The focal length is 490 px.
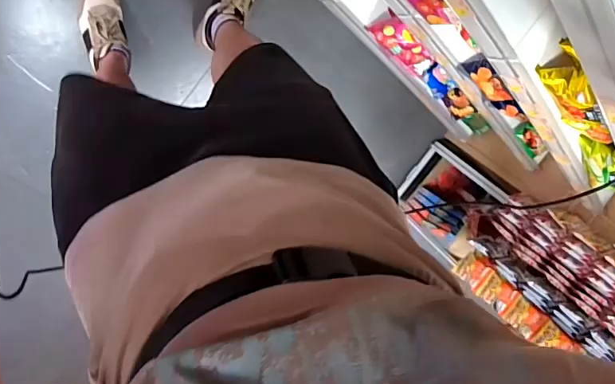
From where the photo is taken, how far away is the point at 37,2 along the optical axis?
95.5 centimetres

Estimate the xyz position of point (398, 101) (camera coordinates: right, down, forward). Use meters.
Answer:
(0.301, -0.300, 1.595)

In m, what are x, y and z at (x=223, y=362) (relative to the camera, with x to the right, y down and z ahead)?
(-0.048, 0.096, 0.260)

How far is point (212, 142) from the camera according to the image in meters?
0.609

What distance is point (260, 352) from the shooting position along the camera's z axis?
0.859ft

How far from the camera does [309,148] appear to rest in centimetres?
60.9

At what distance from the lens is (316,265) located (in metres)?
0.328

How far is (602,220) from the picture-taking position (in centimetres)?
119.3

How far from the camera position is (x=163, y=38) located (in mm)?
1171

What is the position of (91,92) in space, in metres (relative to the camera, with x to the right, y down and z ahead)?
(-0.326, -0.135, 0.669)

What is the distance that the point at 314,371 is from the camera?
263 millimetres

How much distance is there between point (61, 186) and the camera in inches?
22.48
